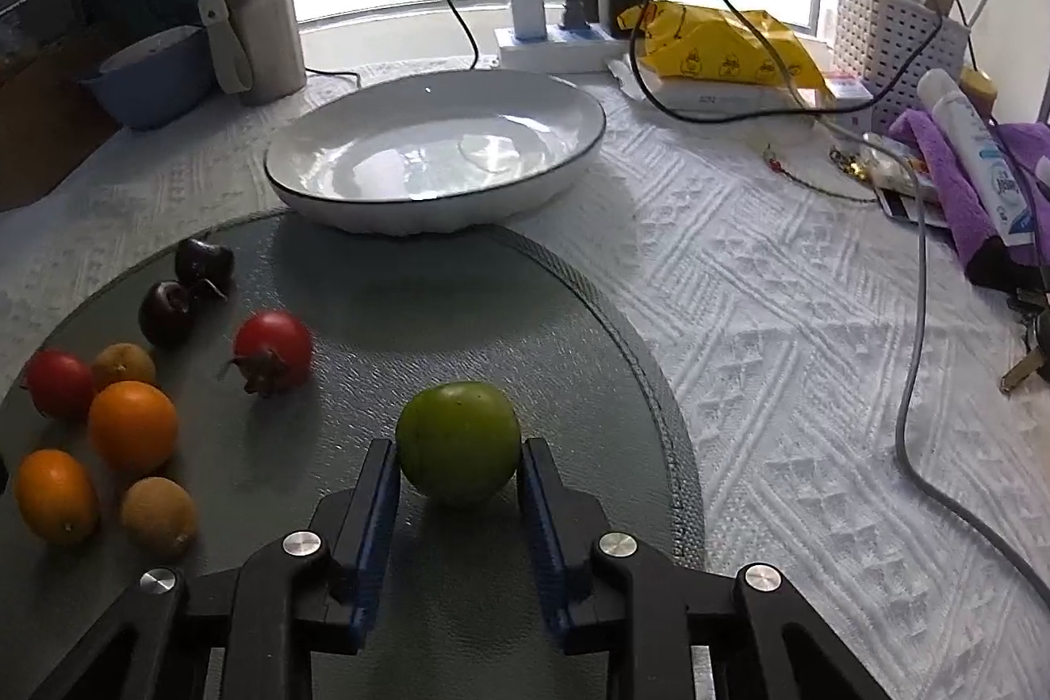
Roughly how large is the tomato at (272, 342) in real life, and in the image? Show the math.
Real size ≈ 2.8 cm
Edges: (272, 310), (272, 393)
Size in the image = 393 - 310 = 83 px
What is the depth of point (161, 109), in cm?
39.5
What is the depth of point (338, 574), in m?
0.074
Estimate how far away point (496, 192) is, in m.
0.178
